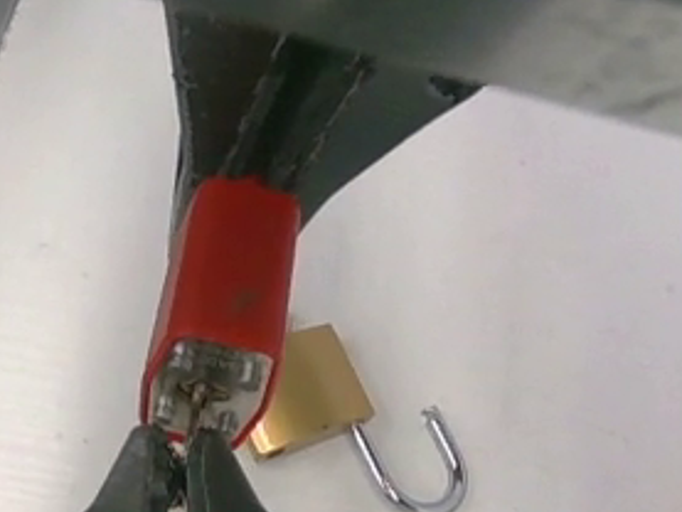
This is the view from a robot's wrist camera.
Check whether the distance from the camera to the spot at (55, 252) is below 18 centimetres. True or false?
False
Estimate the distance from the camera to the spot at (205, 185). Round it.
15 centimetres
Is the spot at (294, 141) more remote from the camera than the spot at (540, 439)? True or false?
False
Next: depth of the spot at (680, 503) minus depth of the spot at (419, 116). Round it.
24 centimetres
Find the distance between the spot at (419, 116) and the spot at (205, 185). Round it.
3 centimetres
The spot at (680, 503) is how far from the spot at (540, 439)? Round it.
6 centimetres
